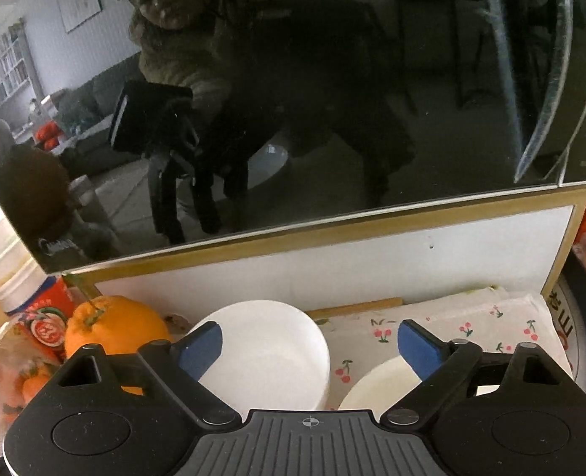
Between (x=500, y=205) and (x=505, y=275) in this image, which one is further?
(x=505, y=275)

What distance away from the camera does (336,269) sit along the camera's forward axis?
0.755 feet

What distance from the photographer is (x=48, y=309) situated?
220 mm

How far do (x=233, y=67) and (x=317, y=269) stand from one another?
15.6 centimetres

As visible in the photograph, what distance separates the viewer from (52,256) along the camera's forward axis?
0.567 feet

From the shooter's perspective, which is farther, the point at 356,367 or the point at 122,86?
the point at 356,367

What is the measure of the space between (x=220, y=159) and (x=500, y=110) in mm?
133

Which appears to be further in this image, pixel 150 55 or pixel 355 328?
pixel 355 328

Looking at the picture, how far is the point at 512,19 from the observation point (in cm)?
9.0

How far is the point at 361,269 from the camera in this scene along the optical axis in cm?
22.9

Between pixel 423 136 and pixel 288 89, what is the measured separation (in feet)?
0.205

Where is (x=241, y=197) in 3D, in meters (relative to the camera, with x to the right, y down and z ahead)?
(-0.025, -0.020, 0.149)

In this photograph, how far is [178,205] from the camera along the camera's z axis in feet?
0.499

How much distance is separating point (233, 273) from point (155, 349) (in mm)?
152

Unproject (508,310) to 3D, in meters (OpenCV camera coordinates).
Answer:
(0.175, 0.058, 0.208)

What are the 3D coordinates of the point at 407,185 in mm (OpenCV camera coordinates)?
(54, -25, 141)

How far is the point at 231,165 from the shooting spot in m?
0.140

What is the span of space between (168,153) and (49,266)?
0.141 meters

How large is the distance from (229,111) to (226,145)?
1.6 cm

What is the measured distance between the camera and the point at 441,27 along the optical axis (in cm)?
9.9

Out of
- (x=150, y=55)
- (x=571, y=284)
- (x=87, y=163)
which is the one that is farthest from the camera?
(x=571, y=284)

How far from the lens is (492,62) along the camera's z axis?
104 mm

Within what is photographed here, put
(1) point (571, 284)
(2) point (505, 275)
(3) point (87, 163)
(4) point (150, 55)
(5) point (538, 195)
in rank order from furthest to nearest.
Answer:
(1) point (571, 284)
(2) point (505, 275)
(5) point (538, 195)
(3) point (87, 163)
(4) point (150, 55)
